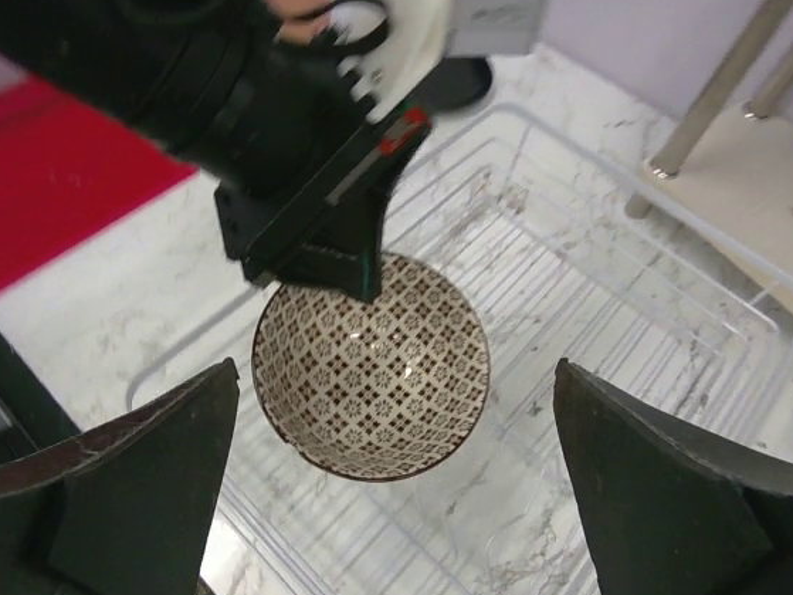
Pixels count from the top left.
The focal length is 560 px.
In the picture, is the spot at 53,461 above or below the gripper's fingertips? below
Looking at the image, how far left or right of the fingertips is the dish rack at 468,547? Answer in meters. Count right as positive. 0.052
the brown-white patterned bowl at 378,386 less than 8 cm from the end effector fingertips no
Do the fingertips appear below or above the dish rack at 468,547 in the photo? above
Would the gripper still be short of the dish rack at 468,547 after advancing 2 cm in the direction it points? yes
